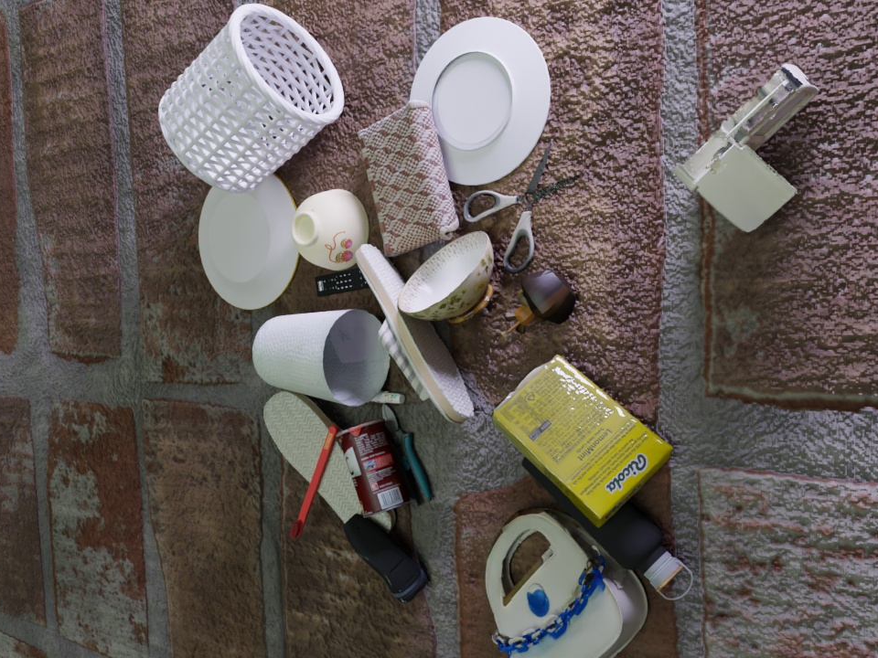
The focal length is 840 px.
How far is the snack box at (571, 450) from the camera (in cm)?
97.3
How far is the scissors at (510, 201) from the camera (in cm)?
104.2
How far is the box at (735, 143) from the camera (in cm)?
79.9
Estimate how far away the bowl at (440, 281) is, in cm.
105.7
